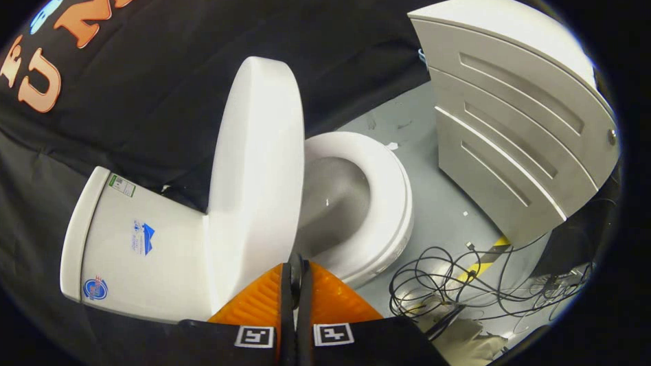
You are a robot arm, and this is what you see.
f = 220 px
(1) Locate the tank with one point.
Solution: (x=137, y=244)
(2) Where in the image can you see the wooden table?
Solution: Wooden table not found
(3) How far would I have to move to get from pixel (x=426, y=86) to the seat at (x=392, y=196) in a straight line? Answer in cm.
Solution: Roughly 127.4 centimeters
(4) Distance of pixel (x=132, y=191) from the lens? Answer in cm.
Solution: Roughly 38.6 centimeters
